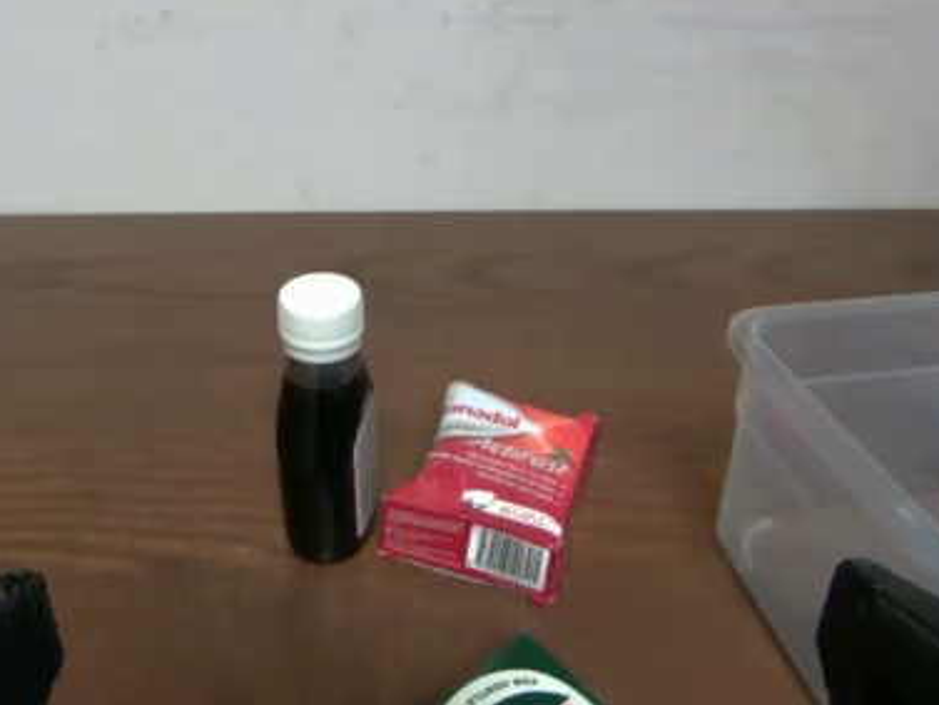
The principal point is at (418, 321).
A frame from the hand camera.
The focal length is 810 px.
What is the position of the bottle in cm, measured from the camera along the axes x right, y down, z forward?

[-3.3, 4.8, 29.3]

